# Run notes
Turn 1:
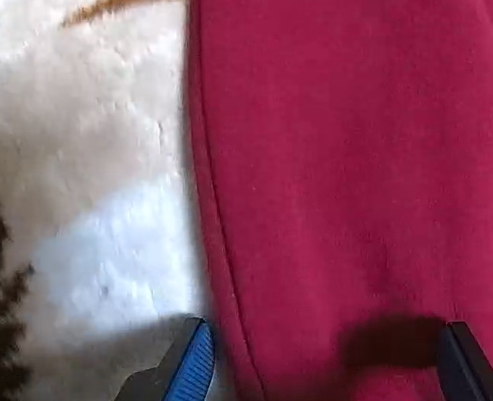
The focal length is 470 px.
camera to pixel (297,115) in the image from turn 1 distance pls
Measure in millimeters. 123 mm
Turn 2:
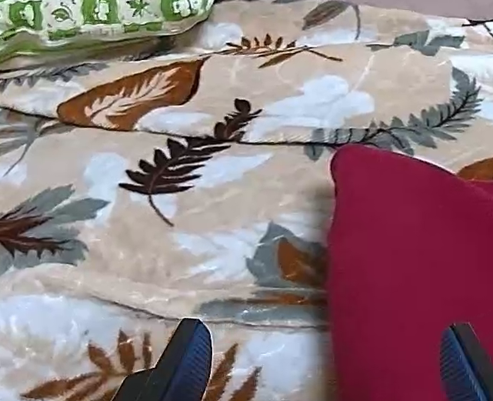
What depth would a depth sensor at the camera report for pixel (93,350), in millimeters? 271 mm
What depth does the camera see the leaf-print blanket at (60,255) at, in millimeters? 334 mm
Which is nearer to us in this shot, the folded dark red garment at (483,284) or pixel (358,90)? the folded dark red garment at (483,284)
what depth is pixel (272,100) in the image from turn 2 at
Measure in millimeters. 469 mm
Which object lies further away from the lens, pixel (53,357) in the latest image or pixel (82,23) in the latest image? pixel (82,23) in the latest image
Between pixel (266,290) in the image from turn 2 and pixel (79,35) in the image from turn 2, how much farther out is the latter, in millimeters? 226 mm
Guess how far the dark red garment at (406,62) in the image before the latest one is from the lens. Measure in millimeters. 130 mm
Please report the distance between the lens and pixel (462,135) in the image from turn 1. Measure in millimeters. 125 mm
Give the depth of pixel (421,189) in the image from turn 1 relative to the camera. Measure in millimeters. 123 mm
